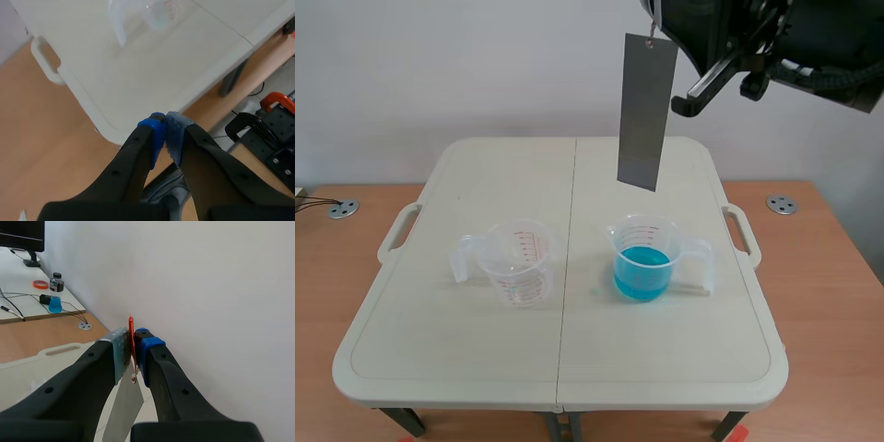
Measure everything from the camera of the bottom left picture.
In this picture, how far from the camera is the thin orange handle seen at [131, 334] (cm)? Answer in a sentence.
I'd estimate 12.5 centimetres.
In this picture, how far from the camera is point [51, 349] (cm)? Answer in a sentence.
I'd estimate 54.4 centimetres.
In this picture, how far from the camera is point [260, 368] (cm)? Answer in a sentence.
I'd estimate 55.0 centimetres.
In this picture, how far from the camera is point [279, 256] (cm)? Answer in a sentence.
I'd estimate 46.3 centimetres.
